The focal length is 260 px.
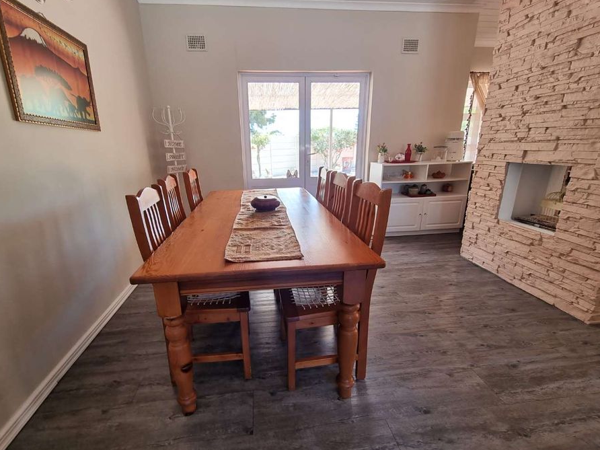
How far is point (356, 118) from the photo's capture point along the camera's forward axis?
3.66 meters

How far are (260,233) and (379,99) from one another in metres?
3.05

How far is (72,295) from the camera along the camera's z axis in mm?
1529

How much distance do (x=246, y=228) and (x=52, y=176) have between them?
3.82 feet

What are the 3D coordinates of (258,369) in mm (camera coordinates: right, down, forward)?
(-241, 822, 1468)

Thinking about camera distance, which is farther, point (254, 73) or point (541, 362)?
point (254, 73)

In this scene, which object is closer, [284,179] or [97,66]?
[97,66]

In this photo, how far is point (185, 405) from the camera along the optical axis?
3.91 ft

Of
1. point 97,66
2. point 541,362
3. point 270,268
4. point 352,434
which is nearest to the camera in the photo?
point 270,268

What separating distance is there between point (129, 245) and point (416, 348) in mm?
2460

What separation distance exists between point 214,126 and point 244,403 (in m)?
3.04

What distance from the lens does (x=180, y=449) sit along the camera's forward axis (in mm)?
1069

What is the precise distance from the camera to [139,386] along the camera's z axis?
52.7 inches

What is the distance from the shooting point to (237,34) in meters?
3.02

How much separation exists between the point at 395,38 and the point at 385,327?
11.4 ft

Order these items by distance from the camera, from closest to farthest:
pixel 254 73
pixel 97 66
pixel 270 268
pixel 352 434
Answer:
pixel 270 268, pixel 352 434, pixel 97 66, pixel 254 73

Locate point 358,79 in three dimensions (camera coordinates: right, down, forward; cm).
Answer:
(77, -195, 349)

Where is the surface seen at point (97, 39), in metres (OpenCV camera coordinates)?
(-1.61, -1.48, 1.94)

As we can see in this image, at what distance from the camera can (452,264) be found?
2.85 meters

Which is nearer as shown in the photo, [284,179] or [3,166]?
[3,166]

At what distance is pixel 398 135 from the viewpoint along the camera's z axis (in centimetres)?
369

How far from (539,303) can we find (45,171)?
11.6 feet

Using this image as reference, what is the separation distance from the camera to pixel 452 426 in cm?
121
